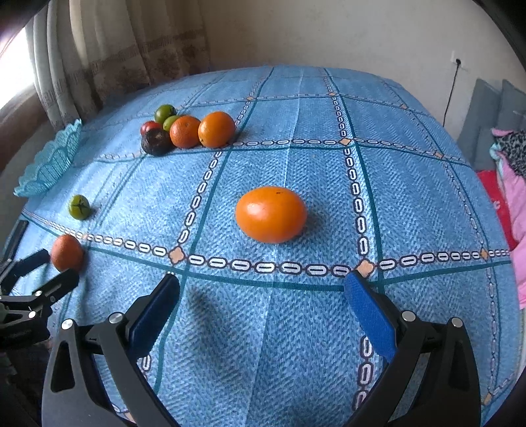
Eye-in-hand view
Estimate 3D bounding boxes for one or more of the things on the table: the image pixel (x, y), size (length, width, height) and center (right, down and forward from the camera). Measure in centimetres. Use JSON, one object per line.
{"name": "orange fruit", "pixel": [267, 214], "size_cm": [4.0, 2.5, 3.0], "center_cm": [0.5, 0.5, 12.0]}

